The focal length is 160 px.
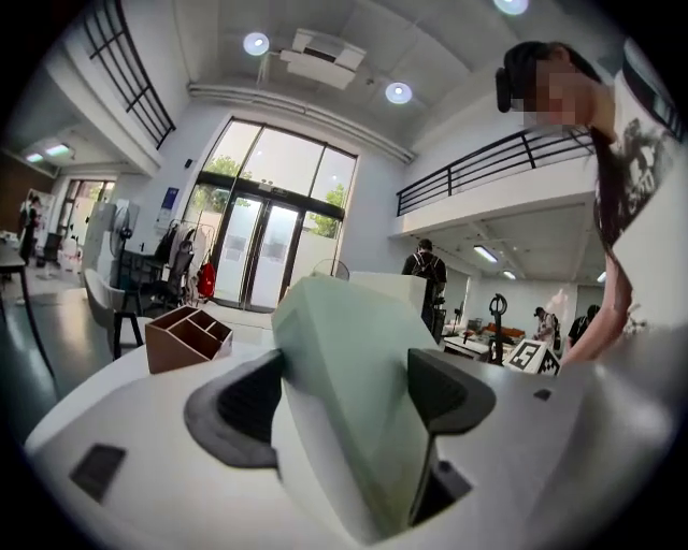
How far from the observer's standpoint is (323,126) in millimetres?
3230

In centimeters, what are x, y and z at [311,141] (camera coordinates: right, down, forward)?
(-83.5, -334.9, 342.1)

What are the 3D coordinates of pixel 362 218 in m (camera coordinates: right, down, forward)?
(0.443, -1.256, 3.669)

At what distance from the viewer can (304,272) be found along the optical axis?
3484 millimetres

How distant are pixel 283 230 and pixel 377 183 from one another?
2.643 meters

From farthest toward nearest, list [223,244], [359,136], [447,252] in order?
[447,252], [359,136], [223,244]

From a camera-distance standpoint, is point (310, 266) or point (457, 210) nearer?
point (457, 210)

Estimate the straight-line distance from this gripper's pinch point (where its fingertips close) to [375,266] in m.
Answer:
3.747

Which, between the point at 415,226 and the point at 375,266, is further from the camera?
the point at 375,266

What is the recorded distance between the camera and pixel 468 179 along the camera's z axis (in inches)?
87.80

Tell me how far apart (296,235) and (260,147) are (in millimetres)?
2365

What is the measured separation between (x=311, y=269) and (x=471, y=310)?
21.413 feet

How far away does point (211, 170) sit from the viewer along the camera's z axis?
2581 mm

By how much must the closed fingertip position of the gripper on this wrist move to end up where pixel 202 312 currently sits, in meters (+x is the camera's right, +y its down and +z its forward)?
(-0.419, 0.064, 0.265)

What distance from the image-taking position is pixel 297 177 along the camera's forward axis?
3.357 meters

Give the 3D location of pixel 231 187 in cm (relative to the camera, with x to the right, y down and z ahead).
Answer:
(-234.9, -177.4, 275.2)

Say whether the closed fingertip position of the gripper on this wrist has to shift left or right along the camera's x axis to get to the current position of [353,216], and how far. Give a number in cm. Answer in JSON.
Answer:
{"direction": "right", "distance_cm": 20.3}

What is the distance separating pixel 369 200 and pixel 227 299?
3.891m

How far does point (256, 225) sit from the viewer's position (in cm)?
305.1

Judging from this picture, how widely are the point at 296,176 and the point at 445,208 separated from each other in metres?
3.215

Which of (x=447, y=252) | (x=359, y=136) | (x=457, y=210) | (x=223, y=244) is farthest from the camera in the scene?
(x=447, y=252)

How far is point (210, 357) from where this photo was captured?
12.42 inches

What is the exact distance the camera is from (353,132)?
10.726ft

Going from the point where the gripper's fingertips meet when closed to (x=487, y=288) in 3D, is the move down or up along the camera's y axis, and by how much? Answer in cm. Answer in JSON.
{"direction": "down", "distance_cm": 60.6}

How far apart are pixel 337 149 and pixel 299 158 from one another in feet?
3.523

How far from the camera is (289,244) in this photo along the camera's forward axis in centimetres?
335.4

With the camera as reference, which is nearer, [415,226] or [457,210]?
[457,210]
